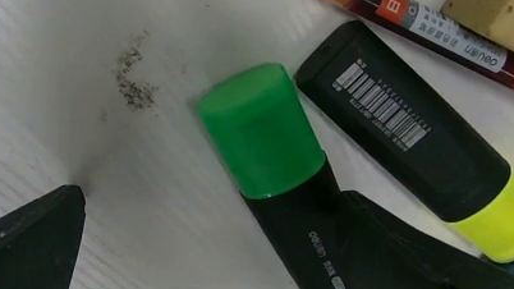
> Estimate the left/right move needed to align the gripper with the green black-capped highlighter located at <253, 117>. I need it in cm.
Right 1.3 cm.
